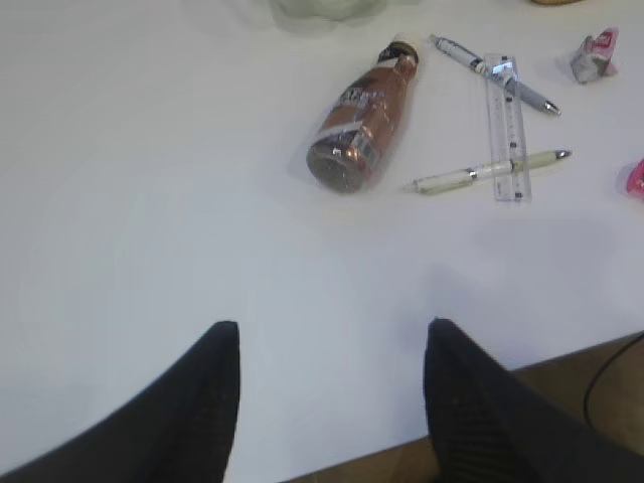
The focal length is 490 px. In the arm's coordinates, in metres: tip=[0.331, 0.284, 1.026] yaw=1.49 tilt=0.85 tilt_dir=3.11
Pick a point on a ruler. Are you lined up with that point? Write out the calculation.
Ruler: at (510, 171)
Going straight down, the gripper lands at: (345, 440)
Offset right in the image: about 0.145 m
Offset up in the image: about 0.213 m
Image right, in the arm's axes = (cos(yaw), sin(yaw)) = (cos(1.49), sin(1.49)) = (0.081, 0.997)
Image up, in the arm's axes = (-sin(yaw), cos(yaw)) = (-0.997, 0.081)
Move = offset right * image right + offset up * image up = 0.145 * (0.081, 0.997) + 0.213 * (-0.997, 0.081) = (-0.201, 0.162) m
New position = tip + move = (0.331, 0.284) + (-0.201, 0.162) = (0.130, 0.446) m
Length of the move = sqrt((-0.201)^2 + 0.162^2) = 0.258 m
Lined up (within 0.02 m)? 0.258 >= 0.02, so no
